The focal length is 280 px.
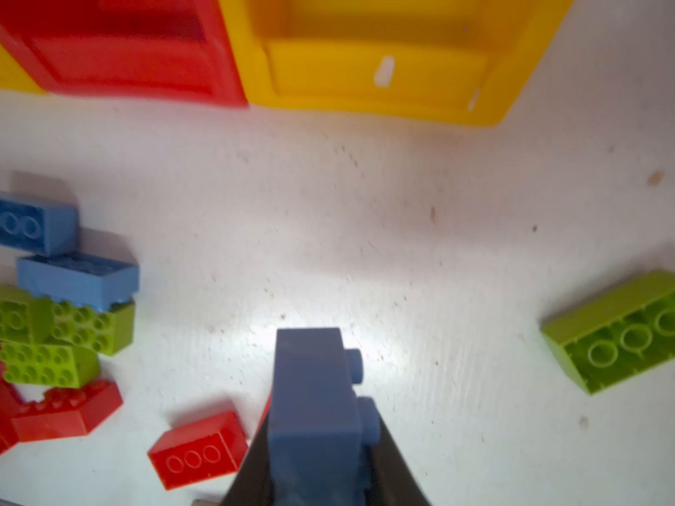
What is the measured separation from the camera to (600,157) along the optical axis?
0.159 m

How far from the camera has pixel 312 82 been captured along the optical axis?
0.417 ft

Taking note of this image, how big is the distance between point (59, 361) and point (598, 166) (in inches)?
14.29

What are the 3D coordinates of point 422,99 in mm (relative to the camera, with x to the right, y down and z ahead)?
(37, -64, 128)

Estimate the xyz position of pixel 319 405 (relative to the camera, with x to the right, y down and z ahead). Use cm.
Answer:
(-0.4, 3.2, 6.4)

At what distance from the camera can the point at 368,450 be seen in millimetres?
71

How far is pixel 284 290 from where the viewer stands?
0.189 meters

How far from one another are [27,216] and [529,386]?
13.43 inches

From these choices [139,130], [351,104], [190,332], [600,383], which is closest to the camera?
[351,104]

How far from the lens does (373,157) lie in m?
0.169

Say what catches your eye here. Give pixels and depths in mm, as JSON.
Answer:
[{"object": "table", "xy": [453, 219], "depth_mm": 171}, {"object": "yellow bin", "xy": [365, 75], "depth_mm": 123}, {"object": "blue brick", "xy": [314, 408], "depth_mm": 63}]

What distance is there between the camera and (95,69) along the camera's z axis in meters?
0.137

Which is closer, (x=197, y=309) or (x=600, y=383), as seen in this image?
(x=600, y=383)

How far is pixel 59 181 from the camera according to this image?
0.191 m

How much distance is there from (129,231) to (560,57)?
276mm

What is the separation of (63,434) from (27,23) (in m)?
0.242

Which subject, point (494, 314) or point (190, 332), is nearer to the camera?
point (494, 314)

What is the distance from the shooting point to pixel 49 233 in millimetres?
175
